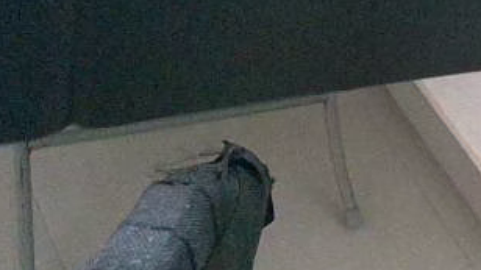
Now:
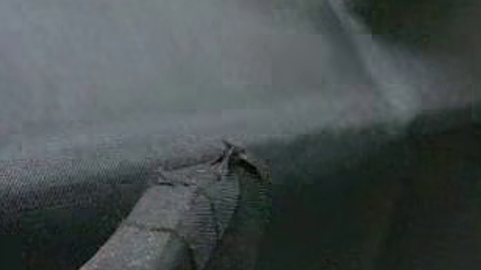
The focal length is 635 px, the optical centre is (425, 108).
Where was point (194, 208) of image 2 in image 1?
on the gripper
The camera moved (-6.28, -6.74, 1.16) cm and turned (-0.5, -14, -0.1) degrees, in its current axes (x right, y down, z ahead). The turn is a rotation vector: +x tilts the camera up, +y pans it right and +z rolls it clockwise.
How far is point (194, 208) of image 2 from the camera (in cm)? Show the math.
Match in image 1: it moves with the camera, so can't triangulate
Depth: about 7.6 cm
